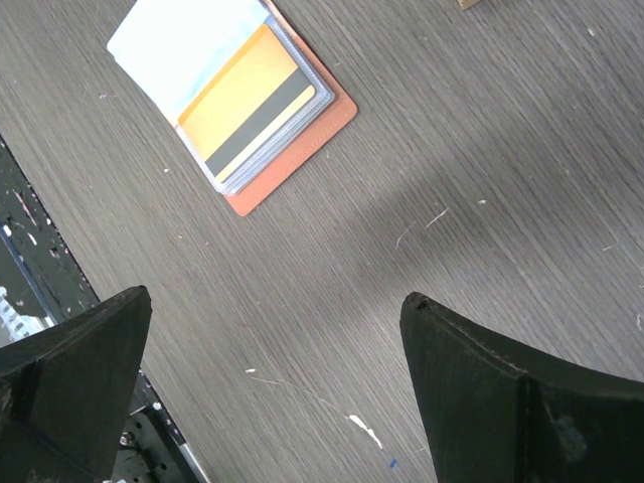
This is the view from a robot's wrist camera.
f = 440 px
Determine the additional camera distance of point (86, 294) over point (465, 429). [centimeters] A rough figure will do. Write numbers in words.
Twenty-six centimetres
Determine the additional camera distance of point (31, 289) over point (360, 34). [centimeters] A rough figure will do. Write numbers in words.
Thirteen centimetres
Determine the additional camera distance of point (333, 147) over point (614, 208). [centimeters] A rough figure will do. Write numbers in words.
Four centimetres
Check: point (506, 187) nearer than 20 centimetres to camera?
No
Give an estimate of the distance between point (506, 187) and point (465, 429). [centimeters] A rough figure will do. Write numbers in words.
Seventeen centimetres
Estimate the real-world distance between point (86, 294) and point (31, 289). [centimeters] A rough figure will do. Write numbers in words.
Seven centimetres
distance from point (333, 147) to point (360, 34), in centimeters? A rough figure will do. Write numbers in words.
Six centimetres
